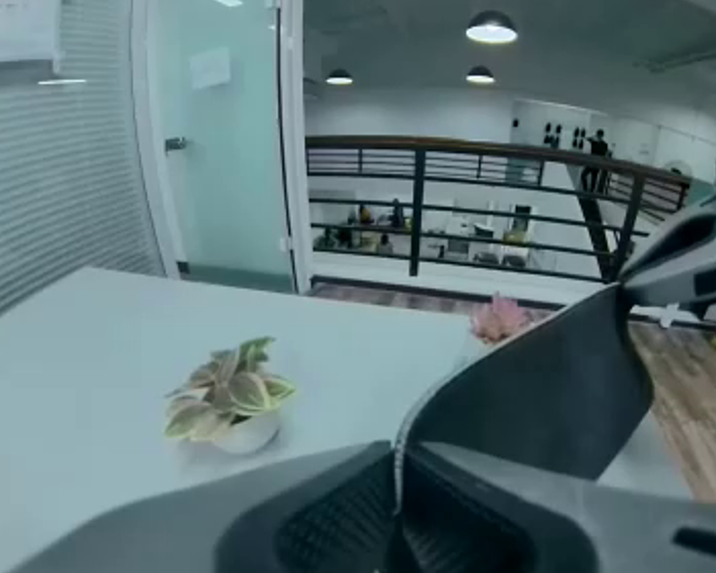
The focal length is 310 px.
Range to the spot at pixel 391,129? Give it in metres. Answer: The estimated depth of the spot at pixel 391,129 from the camera is 5.57 m.
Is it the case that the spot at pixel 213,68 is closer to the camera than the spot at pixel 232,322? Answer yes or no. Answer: no
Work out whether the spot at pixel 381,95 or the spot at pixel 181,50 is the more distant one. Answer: For the spot at pixel 381,95 versus the spot at pixel 181,50, the deeper object is the spot at pixel 381,95.
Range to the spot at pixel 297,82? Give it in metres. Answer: The spot at pixel 297,82 is at a depth of 1.61 m.
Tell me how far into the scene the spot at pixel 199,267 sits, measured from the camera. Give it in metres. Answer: The camera's distance to the spot at pixel 199,267 comes out to 2.23 m.
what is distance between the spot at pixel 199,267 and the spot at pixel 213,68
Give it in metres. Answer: Between the spot at pixel 199,267 and the spot at pixel 213,68, the distance is 1.35 m.
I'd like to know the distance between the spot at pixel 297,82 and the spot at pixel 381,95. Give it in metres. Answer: As the crow flies, the spot at pixel 297,82 to the spot at pixel 381,95 is 4.54 m.
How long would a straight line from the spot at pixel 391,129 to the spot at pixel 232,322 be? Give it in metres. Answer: Between the spot at pixel 391,129 and the spot at pixel 232,322, the distance is 6.06 m.
